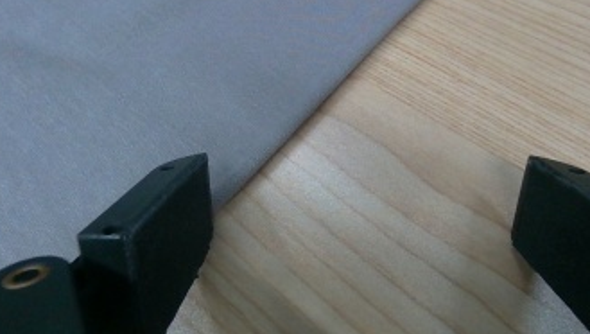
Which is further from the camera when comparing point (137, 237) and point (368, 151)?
point (368, 151)

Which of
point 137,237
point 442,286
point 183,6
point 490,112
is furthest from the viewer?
point 183,6

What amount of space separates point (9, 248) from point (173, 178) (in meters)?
0.064

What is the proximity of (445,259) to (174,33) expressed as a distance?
0.385ft

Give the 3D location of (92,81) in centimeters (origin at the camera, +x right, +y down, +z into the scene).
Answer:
(-6.7, -2.9, 13.5)

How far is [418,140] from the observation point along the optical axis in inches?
4.52

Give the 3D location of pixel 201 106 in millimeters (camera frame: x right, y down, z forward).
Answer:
(-29, -19, 126)

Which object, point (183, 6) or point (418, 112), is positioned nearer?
point (418, 112)

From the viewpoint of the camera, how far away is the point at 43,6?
0.154 meters

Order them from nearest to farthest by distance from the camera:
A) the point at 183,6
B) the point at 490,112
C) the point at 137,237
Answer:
the point at 137,237 → the point at 490,112 → the point at 183,6

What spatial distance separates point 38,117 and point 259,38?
76mm

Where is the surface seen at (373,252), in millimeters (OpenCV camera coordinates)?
(21, 22, 102)

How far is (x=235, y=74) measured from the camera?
131 millimetres

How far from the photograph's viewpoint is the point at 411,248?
3.98 inches

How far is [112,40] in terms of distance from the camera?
0.143 m

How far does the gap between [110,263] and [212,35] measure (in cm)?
9.8

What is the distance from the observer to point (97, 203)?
11.5cm

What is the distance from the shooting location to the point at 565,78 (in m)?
0.121

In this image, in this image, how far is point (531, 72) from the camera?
12.3 cm

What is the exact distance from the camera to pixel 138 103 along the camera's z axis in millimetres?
129

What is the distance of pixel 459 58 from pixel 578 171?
0.210 feet

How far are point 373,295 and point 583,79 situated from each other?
9.9cm

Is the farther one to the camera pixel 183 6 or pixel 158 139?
pixel 183 6
